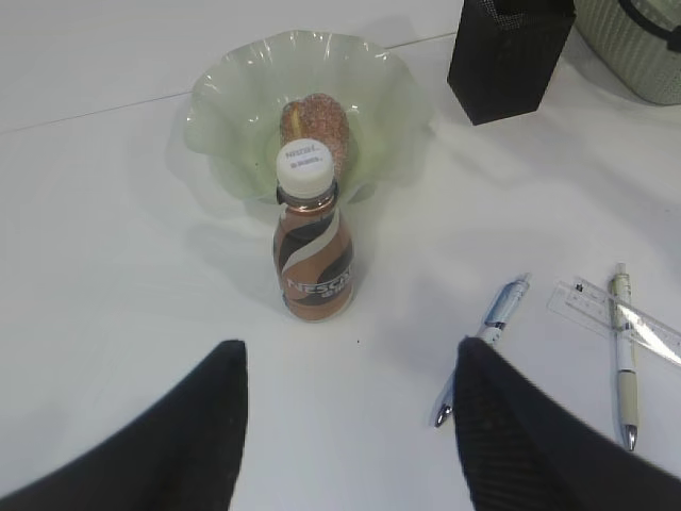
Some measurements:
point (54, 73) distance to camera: 57.1 centimetres.
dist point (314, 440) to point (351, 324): 9.0 centimetres.
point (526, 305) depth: 41.6 centimetres.
